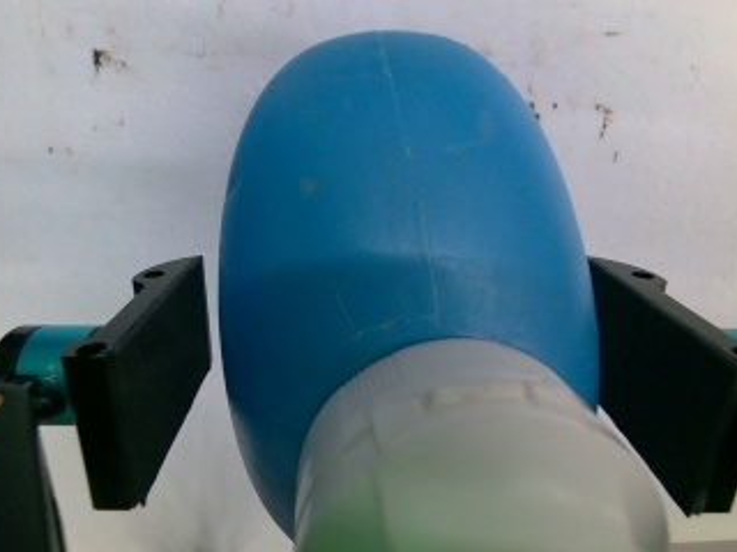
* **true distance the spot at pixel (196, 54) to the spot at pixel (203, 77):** 9 mm
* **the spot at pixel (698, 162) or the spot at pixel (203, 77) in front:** the spot at pixel (203, 77)
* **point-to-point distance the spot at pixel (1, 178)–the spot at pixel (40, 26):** 64 mm
